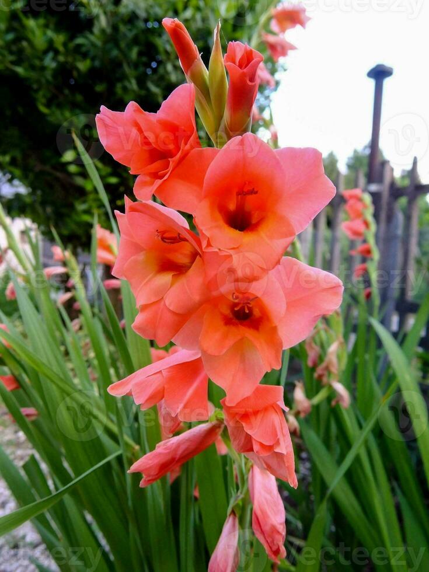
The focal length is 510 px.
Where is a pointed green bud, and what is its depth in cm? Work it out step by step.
Location: (218, 77)
Edges: (218, 128), (219, 20)
Size in pixels = √((219 − 218)² + (128 − 20)²) = 108 px
Physical size ≈ 6.9 cm
Depth = focal length × physical size / size in pixels = 510 × 6.9 / 108 = 32.6 cm
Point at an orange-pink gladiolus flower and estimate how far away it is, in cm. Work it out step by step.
Location: (258, 323)
Edges: (203, 362), (332, 274)
Size in pixels = √((332 − 203)² + (362 − 274)²) = 156 px
Physical size ≈ 9.4 cm
Depth = focal length × physical size / size in pixels = 510 × 9.4 / 156 = 30.7 cm
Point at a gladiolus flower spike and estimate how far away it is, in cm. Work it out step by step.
Location: (219, 272)
Edges: (215, 31), (236, 567)
Size in pixels = √((236 − 215)² + (567 − 31)²) = 536 px
Physical size ≈ 32.7 cm
Depth = focal length × physical size / size in pixels = 510 × 32.7 / 536 = 31.1 cm
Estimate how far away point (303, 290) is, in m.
0.32
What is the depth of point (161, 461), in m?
0.33
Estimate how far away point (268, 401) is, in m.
0.31
